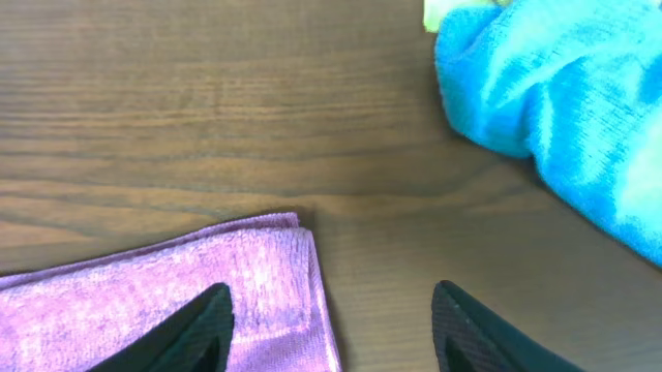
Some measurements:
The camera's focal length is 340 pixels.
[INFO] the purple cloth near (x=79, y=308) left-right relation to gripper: left
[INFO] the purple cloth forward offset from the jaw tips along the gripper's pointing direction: 76 mm
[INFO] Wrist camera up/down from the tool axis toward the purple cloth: down
